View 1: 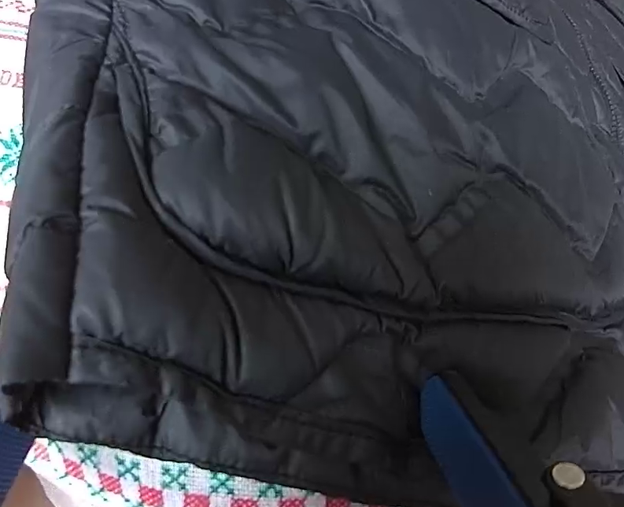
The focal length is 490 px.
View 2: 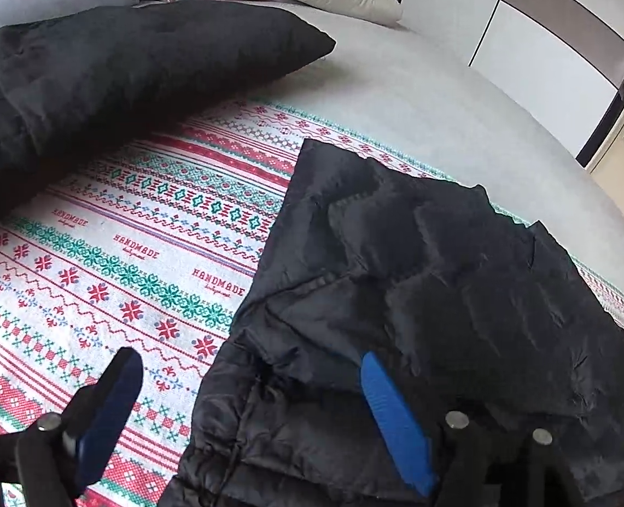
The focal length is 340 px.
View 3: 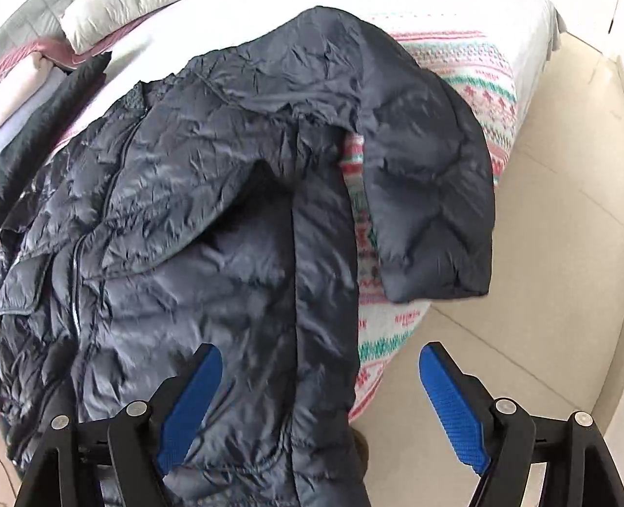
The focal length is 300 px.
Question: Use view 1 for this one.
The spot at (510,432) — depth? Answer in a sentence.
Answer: Seen from the camera, the spot at (510,432) lies at a depth of 3.3 in.

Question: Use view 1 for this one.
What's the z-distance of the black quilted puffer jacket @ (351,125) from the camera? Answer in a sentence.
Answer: The estimated depth of the black quilted puffer jacket @ (351,125) from the camera is 4.8 in.

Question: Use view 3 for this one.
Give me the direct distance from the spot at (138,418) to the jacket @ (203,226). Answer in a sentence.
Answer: The actual distance between the spot at (138,418) and the jacket @ (203,226) is close to 7.5 in.

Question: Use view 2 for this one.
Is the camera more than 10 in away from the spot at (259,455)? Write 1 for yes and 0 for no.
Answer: 0

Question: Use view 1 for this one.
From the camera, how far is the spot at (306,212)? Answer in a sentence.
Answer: Along the camera's viewing axis, the spot at (306,212) is 4.2 in out.

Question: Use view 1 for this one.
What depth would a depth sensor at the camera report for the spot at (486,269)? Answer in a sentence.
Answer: The estimated depth of the spot at (486,269) from the camera is 4.9 in.

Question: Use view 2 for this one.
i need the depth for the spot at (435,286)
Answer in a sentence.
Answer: The camera sees the spot at (435,286) at a depth of 9.0 in.

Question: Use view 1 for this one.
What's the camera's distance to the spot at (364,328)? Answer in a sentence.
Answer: The spot at (364,328) sits 4.3 in from the camera.

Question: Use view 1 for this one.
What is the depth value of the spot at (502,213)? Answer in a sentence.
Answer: The spot at (502,213) is at a depth of 5.3 in.

